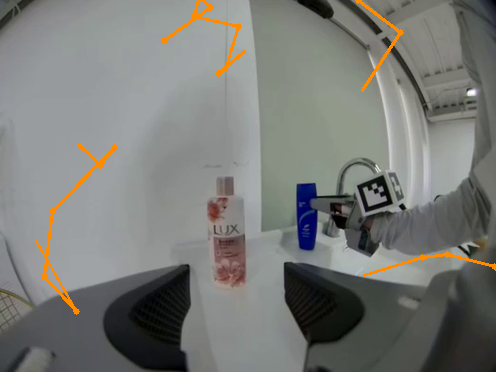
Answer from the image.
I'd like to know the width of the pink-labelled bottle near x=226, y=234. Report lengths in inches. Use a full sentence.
The real-world width of the pink-labelled bottle near x=226, y=234 is close to 2.5in.
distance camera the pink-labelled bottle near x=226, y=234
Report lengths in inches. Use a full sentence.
The estimated depth of the pink-labelled bottle near x=226, y=234 from the camera is 9.5in.
